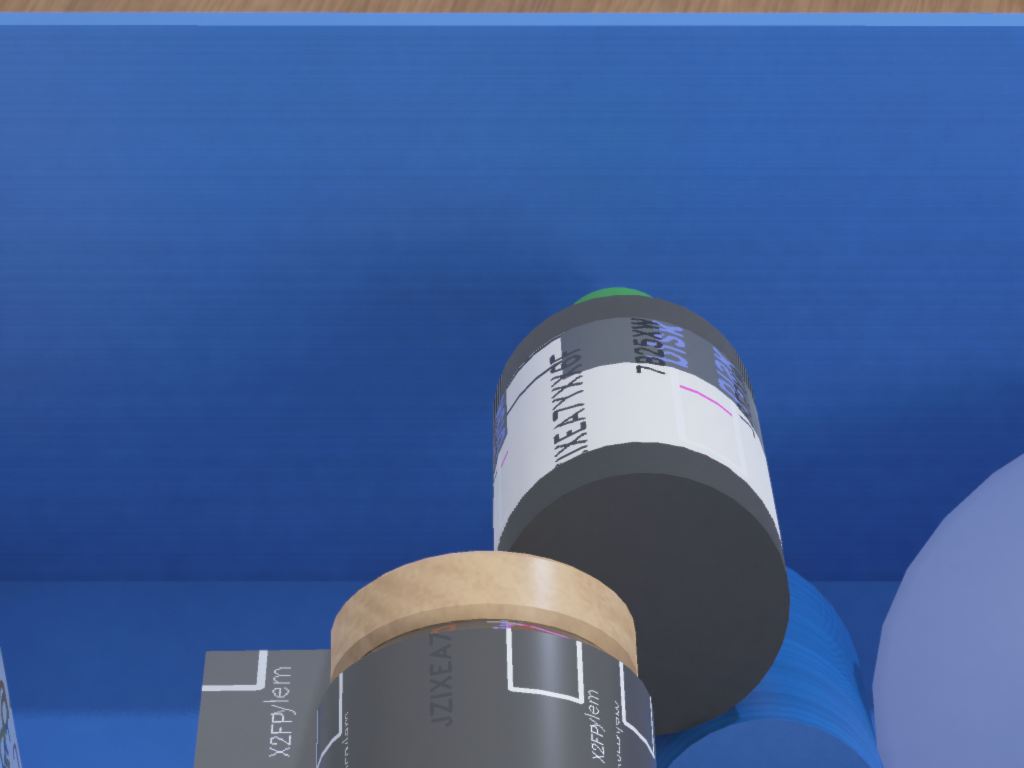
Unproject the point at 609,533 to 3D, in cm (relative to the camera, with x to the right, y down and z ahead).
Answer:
(2.0, 3.0, 69.2)

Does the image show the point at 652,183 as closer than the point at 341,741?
No

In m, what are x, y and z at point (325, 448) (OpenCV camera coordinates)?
(-0.048, 0.017, 0.889)

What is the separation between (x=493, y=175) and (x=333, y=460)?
0.095m

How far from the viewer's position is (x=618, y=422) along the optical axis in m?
0.711

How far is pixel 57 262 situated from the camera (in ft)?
2.809

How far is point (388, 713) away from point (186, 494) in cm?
28.3

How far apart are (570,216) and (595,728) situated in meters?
0.249

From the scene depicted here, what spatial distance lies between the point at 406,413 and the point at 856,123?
0.139 m

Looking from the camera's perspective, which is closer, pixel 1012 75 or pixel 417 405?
pixel 1012 75

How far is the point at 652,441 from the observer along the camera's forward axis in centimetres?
70.1

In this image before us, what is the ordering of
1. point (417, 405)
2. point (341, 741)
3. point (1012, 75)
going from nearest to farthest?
point (341, 741)
point (1012, 75)
point (417, 405)

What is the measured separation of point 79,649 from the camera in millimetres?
890

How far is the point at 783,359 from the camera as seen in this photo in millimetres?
874

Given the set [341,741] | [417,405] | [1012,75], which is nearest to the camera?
[341,741]

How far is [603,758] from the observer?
62.1 cm

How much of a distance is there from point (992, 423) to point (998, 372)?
0.016 metres

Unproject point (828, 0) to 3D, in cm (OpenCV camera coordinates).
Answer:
(23.3, -28.2, 253.9)

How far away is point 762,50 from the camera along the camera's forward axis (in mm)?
823

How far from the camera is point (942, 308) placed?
0.866 m

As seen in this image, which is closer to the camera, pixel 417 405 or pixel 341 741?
pixel 341 741

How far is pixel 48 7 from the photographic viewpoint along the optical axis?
2.526 meters

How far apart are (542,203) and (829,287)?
7.6 centimetres
